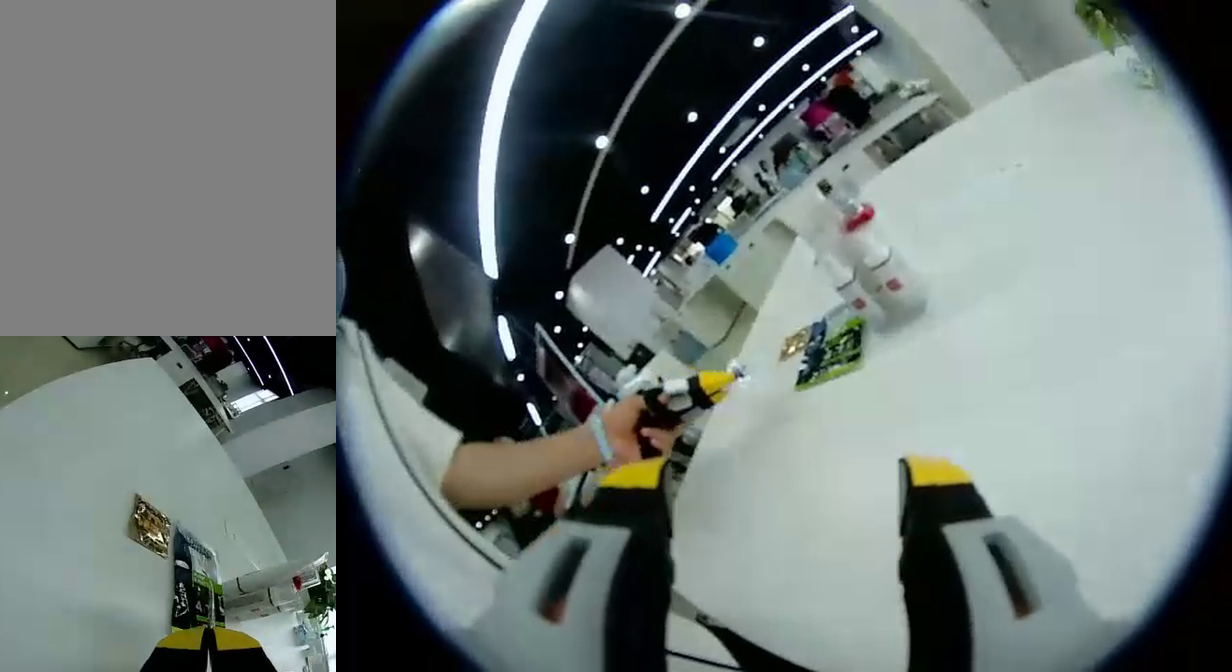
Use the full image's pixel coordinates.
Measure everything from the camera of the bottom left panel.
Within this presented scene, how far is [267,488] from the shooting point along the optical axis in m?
3.133

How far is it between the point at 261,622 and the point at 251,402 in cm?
589.9

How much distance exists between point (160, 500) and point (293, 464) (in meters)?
3.656

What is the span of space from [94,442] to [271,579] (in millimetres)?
304

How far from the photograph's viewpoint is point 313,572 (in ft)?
0.810

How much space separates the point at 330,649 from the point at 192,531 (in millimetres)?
2528

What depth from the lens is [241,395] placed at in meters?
5.069

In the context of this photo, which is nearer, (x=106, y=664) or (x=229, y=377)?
(x=106, y=664)

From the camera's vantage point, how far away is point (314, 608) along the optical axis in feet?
2.415

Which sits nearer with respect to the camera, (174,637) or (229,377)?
(174,637)

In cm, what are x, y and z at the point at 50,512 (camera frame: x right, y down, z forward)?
(-9.7, 0.3, 14.2)

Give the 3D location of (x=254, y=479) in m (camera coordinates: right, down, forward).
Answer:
(1.571, -0.492, 3.420)

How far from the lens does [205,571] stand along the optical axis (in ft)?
0.920

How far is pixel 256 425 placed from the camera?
2302 mm

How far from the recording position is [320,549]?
199.9 centimetres

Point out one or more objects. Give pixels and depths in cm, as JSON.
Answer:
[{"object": "potted plant", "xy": [324, 595], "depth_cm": 73.4}, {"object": "white table", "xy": [38, 534], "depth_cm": 12.6}]

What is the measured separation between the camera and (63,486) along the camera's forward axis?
164 mm

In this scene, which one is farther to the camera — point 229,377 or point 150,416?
point 229,377
